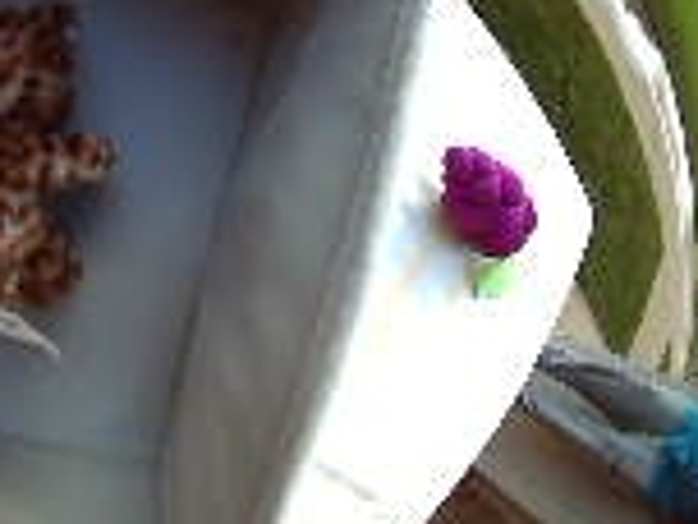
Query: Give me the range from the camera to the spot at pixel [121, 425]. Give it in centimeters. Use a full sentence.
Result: From where the picture was taken, the spot at pixel [121, 425] is about 18.9 centimeters away.
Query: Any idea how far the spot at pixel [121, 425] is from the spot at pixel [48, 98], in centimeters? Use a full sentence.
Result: The direct distance between the spot at pixel [121, 425] and the spot at pixel [48, 98] works out to 20.2 centimeters.
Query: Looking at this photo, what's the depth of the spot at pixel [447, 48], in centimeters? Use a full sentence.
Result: From the viewpoint of this photo, the spot at pixel [447, 48] is 26.8 centimeters away.
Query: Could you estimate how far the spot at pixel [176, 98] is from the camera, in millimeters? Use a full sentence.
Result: The z-distance from the camera to the spot at pixel [176, 98] is 160 millimeters.
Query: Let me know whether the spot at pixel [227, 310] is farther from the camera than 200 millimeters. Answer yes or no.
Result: No
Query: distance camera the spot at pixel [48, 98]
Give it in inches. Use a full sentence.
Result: The spot at pixel [48, 98] has a depth from the camera of 3.8 inches.
